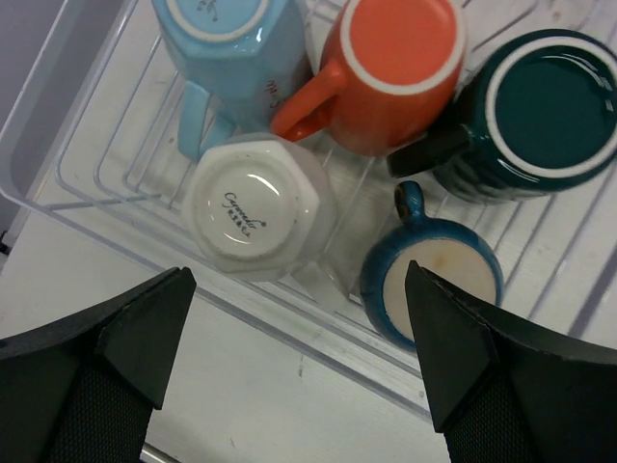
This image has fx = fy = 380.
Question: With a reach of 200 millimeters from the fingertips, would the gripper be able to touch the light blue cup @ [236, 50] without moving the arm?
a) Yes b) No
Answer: a) Yes

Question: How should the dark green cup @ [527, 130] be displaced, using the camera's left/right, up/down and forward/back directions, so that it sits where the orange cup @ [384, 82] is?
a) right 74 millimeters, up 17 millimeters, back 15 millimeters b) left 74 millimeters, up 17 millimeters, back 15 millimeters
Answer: b) left 74 millimeters, up 17 millimeters, back 15 millimeters

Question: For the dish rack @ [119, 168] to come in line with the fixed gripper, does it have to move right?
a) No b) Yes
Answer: b) Yes

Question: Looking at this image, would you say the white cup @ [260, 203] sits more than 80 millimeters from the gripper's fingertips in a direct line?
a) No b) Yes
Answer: a) No

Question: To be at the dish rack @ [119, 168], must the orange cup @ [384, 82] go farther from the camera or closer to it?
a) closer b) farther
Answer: b) farther

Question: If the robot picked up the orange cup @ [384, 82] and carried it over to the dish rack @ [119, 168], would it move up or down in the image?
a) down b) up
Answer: a) down

